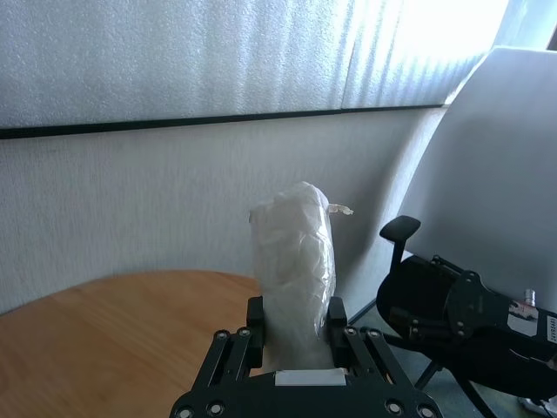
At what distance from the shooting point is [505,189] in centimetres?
107.9

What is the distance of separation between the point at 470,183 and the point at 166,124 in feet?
3.454

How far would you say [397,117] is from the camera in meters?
1.081

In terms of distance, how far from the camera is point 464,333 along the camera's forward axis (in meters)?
0.330

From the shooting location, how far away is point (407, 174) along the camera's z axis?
1372 millimetres

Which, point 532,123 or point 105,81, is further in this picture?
point 532,123

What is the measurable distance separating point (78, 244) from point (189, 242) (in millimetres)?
200

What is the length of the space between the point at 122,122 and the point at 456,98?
3.770 feet

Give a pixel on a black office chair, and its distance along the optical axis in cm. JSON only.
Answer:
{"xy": [452, 322], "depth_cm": 33.7}

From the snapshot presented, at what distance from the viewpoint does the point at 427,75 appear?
1.056 metres

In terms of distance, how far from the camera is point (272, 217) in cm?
17.9

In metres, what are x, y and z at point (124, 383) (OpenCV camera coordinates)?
(-0.170, 0.195, 0.385)

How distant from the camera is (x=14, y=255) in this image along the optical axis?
1.428ft

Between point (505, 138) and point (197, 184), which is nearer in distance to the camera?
point (197, 184)

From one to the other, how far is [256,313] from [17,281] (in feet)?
1.459

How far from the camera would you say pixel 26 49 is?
34.7 centimetres

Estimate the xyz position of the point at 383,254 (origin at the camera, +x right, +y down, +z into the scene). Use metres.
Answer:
(0.499, 0.193, 1.565)
